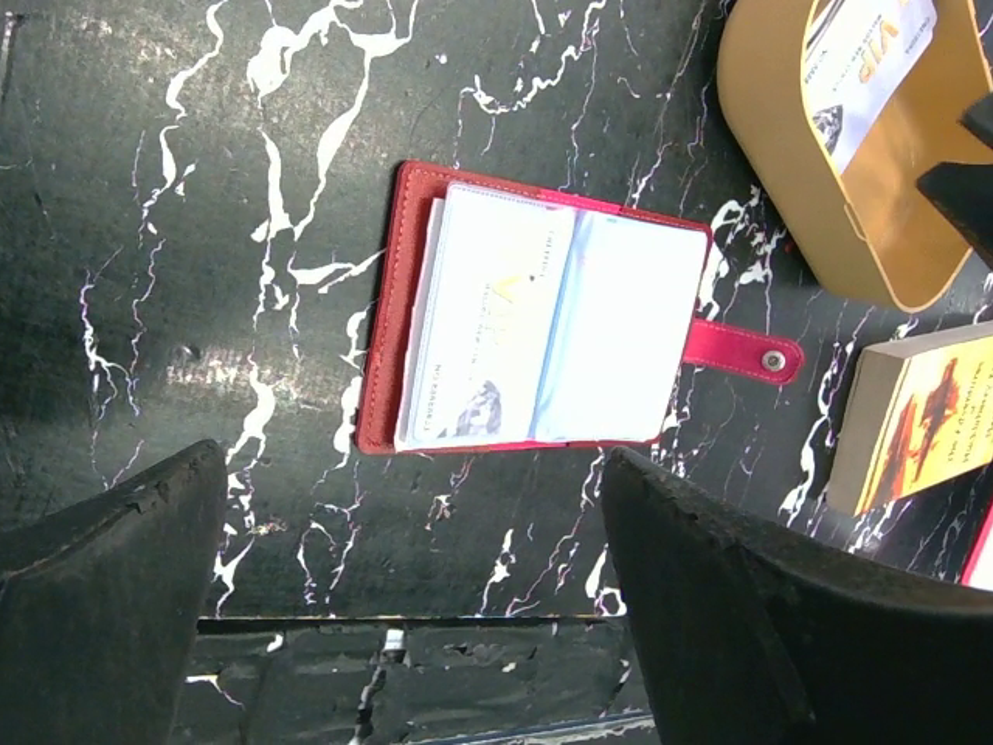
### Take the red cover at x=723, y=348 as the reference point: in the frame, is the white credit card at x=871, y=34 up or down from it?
Up.

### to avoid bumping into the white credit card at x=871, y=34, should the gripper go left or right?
Left.

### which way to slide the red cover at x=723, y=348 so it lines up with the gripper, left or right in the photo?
Left.

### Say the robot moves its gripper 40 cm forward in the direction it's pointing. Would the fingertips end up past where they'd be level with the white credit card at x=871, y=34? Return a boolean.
True

